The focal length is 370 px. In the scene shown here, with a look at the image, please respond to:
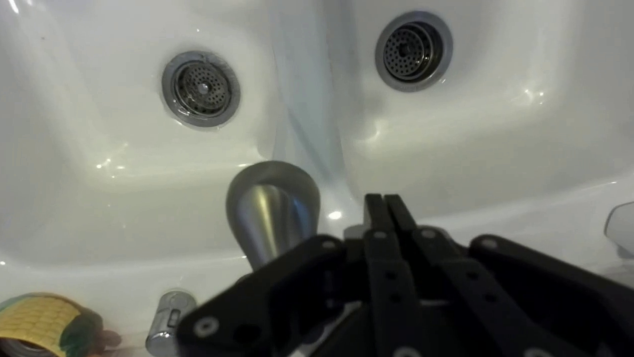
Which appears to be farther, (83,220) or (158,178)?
(158,178)

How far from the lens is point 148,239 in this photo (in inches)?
19.07

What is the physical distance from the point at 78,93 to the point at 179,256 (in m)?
0.30

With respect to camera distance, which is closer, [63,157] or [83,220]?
[83,220]

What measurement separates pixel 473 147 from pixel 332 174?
27.1 centimetres

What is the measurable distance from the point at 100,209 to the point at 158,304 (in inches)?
7.10

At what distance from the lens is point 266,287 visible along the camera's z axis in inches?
3.88

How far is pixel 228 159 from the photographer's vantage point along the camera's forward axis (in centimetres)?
60.3

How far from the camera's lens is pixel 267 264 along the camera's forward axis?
0.360ft

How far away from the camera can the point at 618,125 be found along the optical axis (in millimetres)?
452

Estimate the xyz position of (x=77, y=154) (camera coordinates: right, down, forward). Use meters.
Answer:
(-0.367, -0.037, 0.567)

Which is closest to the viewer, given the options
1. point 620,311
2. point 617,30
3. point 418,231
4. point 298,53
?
point 620,311

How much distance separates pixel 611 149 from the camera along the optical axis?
0.45 m

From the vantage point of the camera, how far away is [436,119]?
1.926 feet

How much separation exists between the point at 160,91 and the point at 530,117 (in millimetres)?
563

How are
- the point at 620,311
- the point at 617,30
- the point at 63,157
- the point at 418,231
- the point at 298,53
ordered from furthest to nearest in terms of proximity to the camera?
1. the point at 63,157
2. the point at 617,30
3. the point at 298,53
4. the point at 418,231
5. the point at 620,311

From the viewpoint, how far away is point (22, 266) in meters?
0.43

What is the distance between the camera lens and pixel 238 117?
57.3cm

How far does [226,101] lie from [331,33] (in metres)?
0.18

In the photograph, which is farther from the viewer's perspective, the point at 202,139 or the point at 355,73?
the point at 202,139

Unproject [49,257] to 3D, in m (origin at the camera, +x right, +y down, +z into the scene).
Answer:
(-0.323, 0.095, 0.447)

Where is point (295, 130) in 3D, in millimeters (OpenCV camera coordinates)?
(-23, -52, 397)

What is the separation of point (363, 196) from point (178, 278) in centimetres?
25.3
